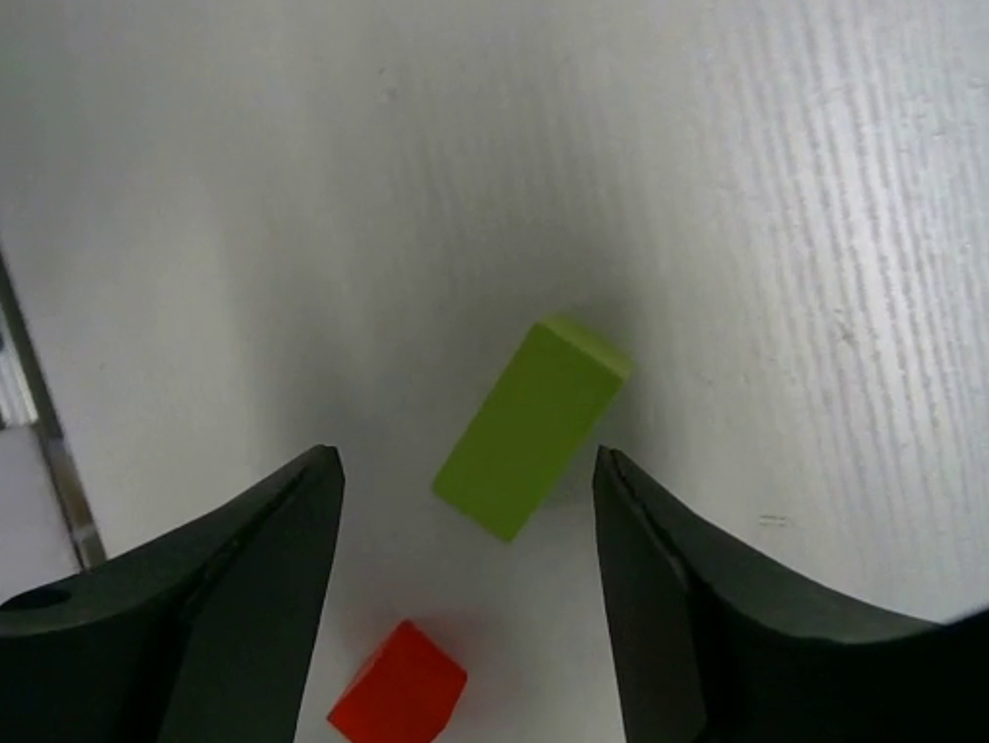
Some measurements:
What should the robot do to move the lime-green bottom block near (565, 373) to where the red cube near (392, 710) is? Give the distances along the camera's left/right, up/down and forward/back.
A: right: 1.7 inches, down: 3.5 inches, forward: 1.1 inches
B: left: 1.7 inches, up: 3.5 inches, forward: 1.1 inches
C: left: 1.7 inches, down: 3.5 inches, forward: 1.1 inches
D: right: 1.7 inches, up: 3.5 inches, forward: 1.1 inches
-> C
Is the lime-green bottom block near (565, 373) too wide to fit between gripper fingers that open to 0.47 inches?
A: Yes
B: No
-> A
